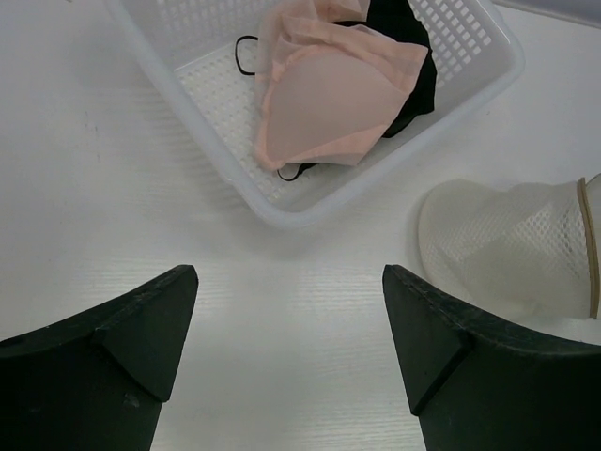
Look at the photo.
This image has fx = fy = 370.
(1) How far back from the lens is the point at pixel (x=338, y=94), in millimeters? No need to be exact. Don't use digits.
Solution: Three hundred fifty-seven millimetres
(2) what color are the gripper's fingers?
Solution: black
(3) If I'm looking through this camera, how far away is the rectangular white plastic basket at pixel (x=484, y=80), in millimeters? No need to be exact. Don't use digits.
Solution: Three hundred ninety-six millimetres
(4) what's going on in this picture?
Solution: a black two-fingered gripper is open over a pale surface, with a white plastic basket holding peach and black fabric ahead of it and a whitish mesh item off to the right.
